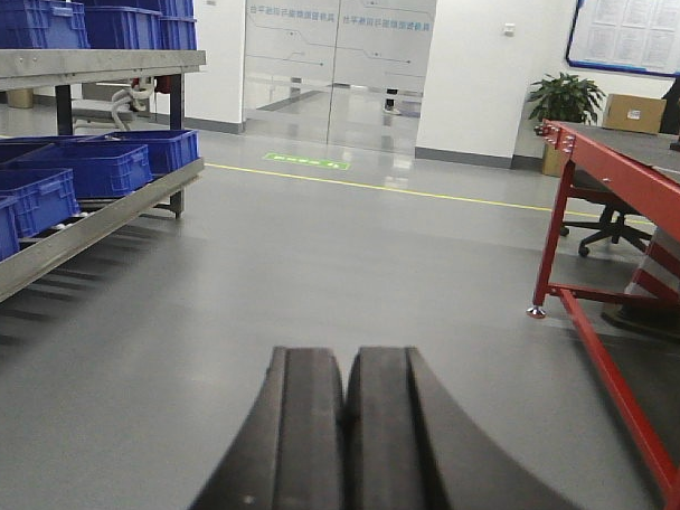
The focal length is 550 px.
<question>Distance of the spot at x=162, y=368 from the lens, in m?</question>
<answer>1.76 m</answer>
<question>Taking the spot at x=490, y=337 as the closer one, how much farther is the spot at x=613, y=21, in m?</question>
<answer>2.98 m</answer>
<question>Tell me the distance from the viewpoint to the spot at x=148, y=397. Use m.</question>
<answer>1.63 m</answer>
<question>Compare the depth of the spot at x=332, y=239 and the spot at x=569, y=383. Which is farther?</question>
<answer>The spot at x=332, y=239</answer>
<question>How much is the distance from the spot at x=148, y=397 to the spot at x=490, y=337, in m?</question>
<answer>1.26 m</answer>
